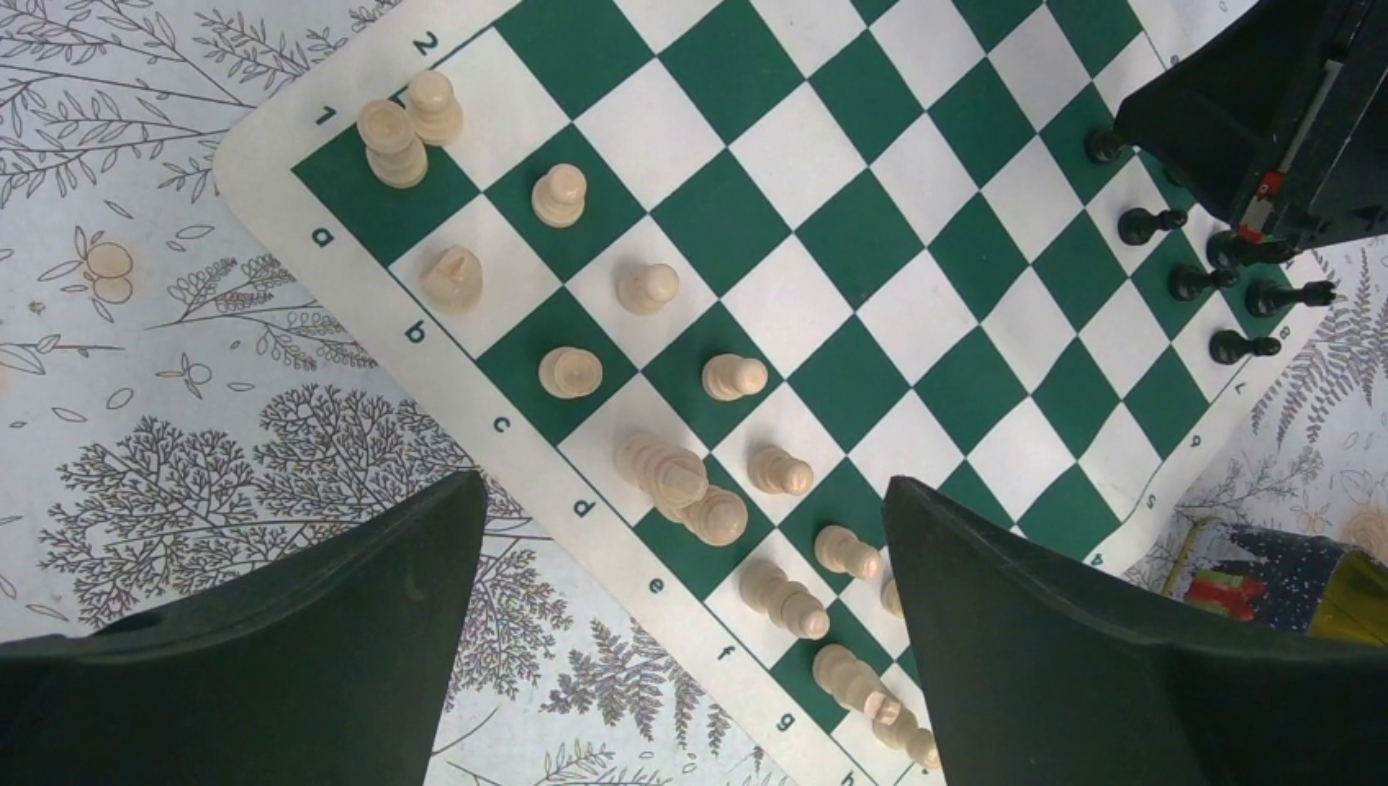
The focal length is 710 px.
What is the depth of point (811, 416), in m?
0.25
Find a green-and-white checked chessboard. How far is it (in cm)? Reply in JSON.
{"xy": [825, 146], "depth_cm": 25.0}
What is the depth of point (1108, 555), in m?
0.30
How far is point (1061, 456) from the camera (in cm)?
28.7
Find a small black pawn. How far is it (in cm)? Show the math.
Position in the image: (1187, 282)
Edge pixels: (1169, 283), (1236, 283)
Size in the image = 1236 − 1169 = 67 px
Actual size ≈ 2.7 cm
Depth = focal length × actual size ÷ size in the image = 710 × 2.7 ÷ 67 = 28.6 cm
